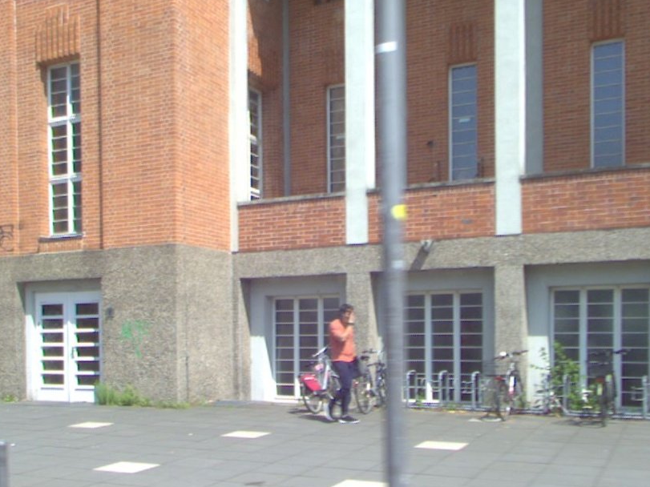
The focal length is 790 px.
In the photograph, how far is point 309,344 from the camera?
20.6 metres

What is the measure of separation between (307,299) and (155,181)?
412 centimetres

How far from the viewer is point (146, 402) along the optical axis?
593 inches

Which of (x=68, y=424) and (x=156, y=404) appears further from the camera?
(x=156, y=404)

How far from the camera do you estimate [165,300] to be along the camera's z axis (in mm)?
15160

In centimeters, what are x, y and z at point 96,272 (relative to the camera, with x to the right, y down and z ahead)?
(-469, 57, 1593)

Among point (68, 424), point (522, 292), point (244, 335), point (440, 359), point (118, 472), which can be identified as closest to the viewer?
point (118, 472)

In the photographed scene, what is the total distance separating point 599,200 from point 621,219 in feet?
1.58

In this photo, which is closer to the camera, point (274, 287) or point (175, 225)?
point (175, 225)

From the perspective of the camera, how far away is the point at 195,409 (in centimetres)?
1490

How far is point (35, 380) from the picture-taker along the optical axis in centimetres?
1676

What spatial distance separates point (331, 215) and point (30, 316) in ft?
22.8

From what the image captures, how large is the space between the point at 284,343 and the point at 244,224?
10.6 feet

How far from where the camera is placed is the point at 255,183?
63.7 ft

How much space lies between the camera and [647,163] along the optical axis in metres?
16.3

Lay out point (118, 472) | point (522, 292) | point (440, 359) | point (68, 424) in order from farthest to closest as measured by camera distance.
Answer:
point (440, 359) → point (522, 292) → point (68, 424) → point (118, 472)

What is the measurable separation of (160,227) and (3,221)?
4219mm

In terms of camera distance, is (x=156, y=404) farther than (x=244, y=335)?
No

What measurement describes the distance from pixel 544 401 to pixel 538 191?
3676mm

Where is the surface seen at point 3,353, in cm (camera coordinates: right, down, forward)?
(-709, 231, 1678)

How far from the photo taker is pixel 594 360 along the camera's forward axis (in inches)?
580

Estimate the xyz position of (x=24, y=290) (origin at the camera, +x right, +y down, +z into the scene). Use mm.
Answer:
(-6611, 974, 16941)

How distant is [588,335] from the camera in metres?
14.7
